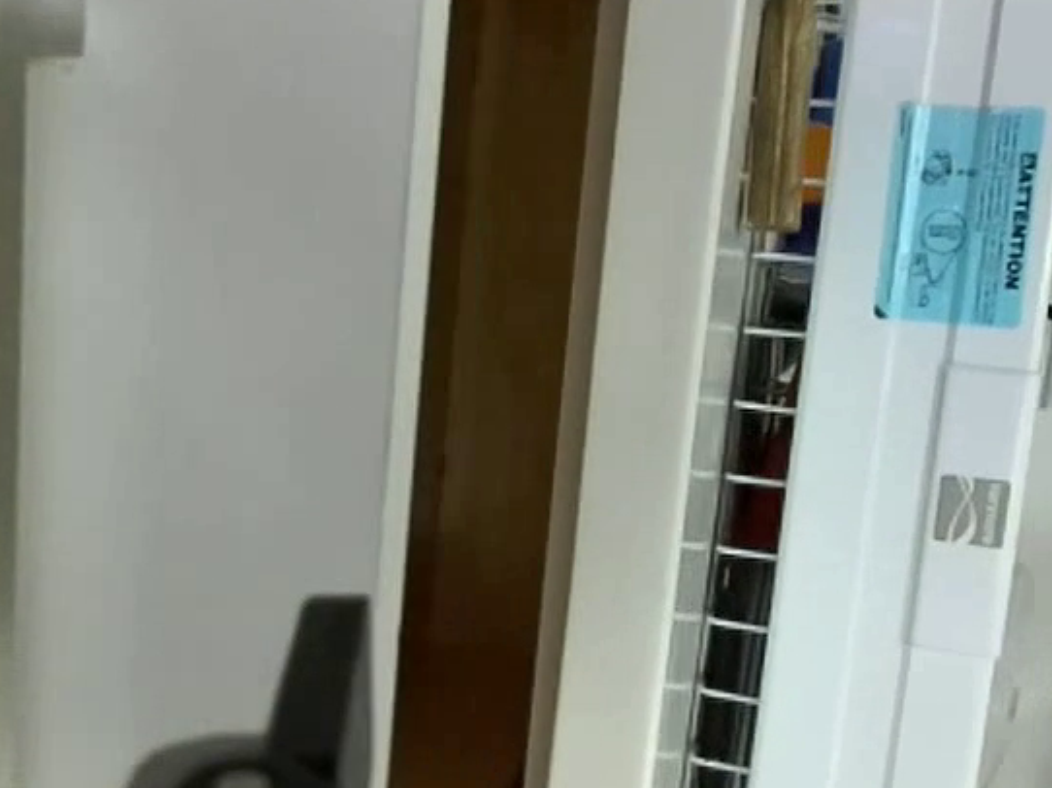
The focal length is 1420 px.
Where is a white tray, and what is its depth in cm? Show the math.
Position in the image: (903, 466)
Opposite edges: (801, 394), (1036, 426)
Span in pixels = sqrt((1036 - 801)**2 + (426 - 394)**2) = 237 px
True span ~ 10.2 cm
Depth = focal length * true span / span in pixels = 1420 * 10.2 / 237 = 61.1 cm
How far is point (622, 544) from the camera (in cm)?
51.4
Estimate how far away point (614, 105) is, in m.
0.50
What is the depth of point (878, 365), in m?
0.65
